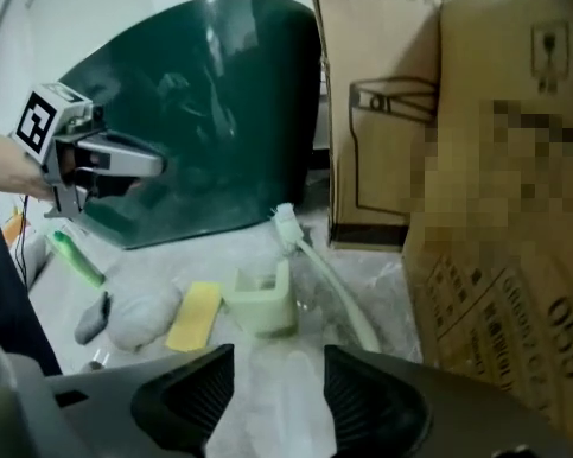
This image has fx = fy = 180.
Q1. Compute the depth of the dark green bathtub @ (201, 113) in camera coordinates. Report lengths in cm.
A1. 29.5

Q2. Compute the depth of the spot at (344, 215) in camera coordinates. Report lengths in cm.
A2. 35.9

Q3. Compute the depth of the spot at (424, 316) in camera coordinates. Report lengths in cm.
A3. 21.1

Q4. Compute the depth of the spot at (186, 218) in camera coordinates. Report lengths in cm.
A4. 45.6

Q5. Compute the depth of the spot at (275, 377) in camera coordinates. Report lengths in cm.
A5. 20.4

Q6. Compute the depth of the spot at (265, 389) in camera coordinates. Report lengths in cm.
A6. 19.2

